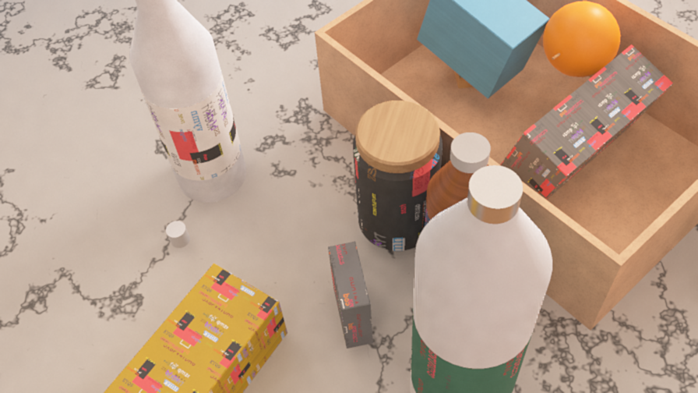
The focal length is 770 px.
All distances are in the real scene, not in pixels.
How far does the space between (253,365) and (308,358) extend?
2.12 inches

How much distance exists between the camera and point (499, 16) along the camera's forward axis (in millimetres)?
780

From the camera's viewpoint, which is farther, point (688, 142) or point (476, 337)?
point (688, 142)

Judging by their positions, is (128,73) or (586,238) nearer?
(586,238)

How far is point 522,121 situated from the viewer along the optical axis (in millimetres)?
860

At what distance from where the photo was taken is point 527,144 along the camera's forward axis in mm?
730

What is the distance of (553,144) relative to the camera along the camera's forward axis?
0.722 metres

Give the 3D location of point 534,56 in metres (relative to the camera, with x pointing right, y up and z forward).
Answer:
(0.221, 0.166, 0.917)

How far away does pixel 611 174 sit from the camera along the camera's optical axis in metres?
0.813

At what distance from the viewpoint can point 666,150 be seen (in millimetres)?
827

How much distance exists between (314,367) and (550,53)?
0.390m

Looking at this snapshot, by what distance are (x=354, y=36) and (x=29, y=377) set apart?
0.470 m

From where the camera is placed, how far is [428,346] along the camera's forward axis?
548 millimetres

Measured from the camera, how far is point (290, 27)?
3.186ft

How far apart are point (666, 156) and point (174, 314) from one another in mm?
534

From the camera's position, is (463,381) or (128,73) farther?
(128,73)

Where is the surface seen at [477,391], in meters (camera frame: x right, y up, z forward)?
(0.096, -0.144, 0.572)

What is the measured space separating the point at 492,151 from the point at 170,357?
15.91 inches

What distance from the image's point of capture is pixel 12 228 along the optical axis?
32.10 inches

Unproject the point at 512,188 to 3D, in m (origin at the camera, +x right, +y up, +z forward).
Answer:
(0.092, 0.005, 0.434)

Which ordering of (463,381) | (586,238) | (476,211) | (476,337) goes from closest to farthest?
(476,211) < (476,337) < (463,381) < (586,238)

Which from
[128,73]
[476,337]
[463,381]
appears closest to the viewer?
[476,337]
